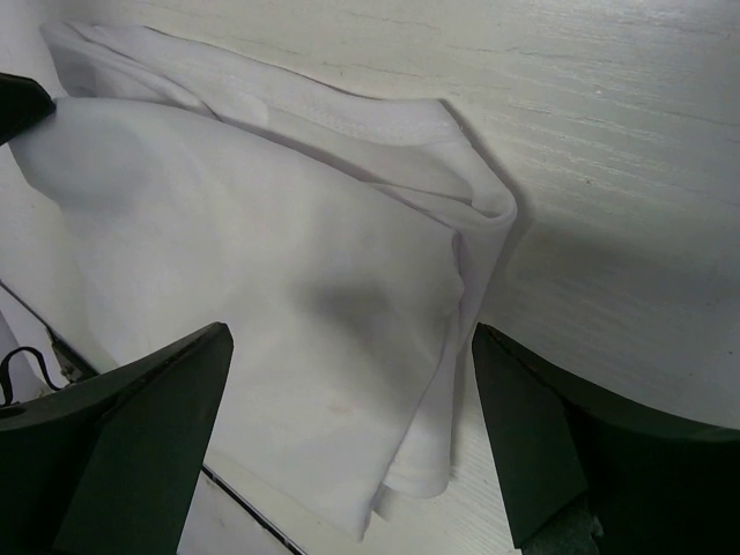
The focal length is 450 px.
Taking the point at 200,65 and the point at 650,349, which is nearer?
the point at 650,349

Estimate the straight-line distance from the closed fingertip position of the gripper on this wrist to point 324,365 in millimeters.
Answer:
53

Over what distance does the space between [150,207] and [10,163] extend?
29.7 centimetres

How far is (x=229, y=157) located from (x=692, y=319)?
16.4 centimetres

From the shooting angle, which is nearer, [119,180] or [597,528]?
[597,528]

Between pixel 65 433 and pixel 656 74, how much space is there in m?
0.14

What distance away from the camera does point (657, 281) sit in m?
0.12

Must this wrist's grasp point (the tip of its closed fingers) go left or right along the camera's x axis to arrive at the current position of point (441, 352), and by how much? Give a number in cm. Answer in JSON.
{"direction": "right", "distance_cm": 3.2}

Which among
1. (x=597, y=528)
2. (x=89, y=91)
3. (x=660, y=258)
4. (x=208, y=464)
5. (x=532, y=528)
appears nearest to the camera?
(x=597, y=528)

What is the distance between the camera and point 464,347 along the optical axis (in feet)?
0.58

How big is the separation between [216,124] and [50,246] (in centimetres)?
36.0

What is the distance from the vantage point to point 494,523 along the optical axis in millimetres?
213

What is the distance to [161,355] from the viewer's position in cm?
11.0

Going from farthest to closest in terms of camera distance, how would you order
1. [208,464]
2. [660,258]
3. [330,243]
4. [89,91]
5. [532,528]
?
[208,464], [89,91], [330,243], [660,258], [532,528]

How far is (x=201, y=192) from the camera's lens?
190 mm

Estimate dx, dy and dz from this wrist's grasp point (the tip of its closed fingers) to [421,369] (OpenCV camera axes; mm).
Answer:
(26, 16, 23)

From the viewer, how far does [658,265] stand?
12.2 centimetres

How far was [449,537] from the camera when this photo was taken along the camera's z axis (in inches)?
9.47

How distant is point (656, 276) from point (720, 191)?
27 mm

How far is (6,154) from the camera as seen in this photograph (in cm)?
39.8

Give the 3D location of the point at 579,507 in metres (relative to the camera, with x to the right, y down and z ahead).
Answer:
(0.036, 0.038, 0.076)

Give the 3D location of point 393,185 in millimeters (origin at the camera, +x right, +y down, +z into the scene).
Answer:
(8, -35, 162)

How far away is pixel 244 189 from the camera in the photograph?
0.580ft

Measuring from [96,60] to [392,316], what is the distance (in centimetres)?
21.6

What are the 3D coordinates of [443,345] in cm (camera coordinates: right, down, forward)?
(2.6, 2.2, 16.4)

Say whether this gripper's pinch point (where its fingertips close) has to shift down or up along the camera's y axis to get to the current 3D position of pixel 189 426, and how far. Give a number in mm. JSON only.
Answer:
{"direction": "down", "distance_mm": 20}

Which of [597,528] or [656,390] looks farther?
[656,390]
